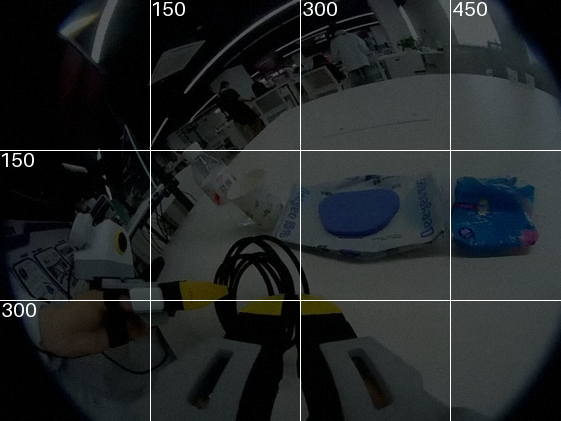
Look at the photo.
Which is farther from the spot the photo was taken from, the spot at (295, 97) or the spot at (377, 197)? The spot at (295, 97).
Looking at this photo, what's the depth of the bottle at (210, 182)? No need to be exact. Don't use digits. Twenty-eight centimetres.
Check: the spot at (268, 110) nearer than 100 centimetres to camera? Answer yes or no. No.
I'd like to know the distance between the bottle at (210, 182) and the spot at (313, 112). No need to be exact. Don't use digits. Sixty-one centimetres.
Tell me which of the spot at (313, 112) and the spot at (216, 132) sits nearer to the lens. The spot at (313, 112).
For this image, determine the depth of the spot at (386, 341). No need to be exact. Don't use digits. Eleven centimetres.
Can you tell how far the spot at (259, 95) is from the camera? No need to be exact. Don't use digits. Two hundred forty-eight centimetres.
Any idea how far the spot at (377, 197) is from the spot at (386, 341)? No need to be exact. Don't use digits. Seventeen centimetres.
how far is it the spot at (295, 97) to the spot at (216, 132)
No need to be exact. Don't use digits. Two hundred nineteen centimetres.
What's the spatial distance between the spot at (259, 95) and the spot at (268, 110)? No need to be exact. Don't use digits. Thirty-two centimetres.
